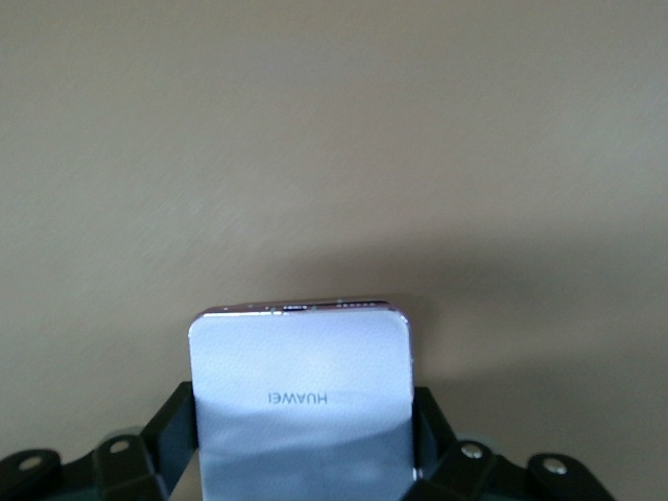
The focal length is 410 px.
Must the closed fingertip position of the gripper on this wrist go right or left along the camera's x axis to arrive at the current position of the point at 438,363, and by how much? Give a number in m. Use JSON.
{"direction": "right", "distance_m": 0.051}

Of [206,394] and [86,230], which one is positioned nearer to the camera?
[206,394]

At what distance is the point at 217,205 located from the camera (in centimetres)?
16.2

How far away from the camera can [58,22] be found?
6.42 inches

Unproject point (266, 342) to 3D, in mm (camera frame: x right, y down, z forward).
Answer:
(-23, 29, 131)

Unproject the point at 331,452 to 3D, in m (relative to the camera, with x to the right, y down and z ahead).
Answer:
(-0.002, 0.065, 0.131)

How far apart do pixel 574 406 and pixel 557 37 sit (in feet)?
0.473

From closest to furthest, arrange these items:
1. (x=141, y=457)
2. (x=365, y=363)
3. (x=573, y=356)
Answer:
(x=141, y=457) < (x=365, y=363) < (x=573, y=356)

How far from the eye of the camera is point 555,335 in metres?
0.157

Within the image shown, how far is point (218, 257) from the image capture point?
0.162 m

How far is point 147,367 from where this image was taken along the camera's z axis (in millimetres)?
164

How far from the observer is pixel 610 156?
155 millimetres

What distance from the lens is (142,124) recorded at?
162 mm

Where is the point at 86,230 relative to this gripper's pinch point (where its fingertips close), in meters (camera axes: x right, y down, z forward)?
(-0.092, -0.069, 0.000)

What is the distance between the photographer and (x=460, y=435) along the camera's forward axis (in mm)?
159

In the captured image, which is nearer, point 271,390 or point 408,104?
point 271,390

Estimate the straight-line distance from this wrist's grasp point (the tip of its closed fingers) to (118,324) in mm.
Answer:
84

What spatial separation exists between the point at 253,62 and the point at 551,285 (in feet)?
0.482

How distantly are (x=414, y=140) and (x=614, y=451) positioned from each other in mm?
144

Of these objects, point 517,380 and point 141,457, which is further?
point 517,380

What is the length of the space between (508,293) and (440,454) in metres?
0.071

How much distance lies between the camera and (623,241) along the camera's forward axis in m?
0.155

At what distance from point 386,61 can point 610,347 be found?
0.142 meters

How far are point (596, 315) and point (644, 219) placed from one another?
0.041 meters

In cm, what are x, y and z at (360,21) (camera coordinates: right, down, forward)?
(0.9, -9.1, 15.8)

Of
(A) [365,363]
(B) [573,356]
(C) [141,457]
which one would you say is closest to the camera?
(C) [141,457]
